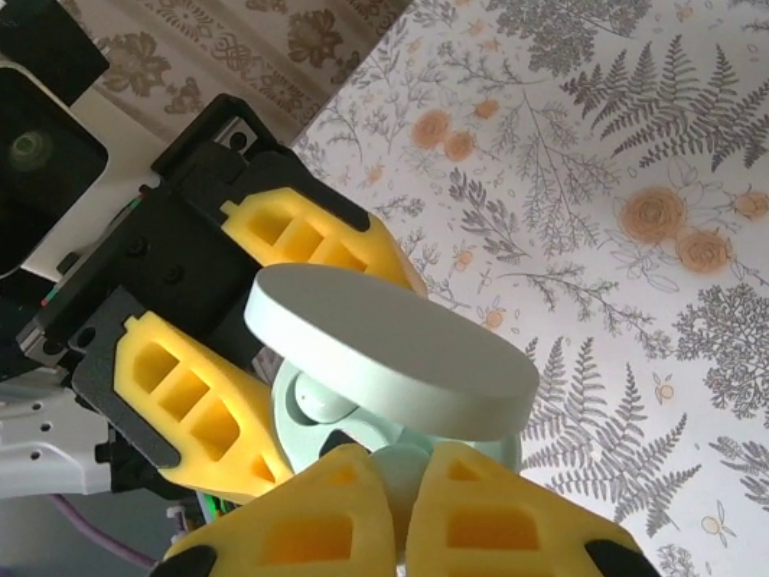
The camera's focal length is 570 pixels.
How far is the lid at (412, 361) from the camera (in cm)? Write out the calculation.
True span ≈ 5.2 cm
Edge pixels: (254, 283), (527, 419)
Apparent span = √((527 − 254)² + (419 − 283)²) = 305 px
Distance from the camera = focal length × true span / apparent span = 570 × 5.2 / 305 = 9.7 cm
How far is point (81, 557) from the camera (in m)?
0.583
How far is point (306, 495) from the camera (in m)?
0.074
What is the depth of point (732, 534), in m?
0.297
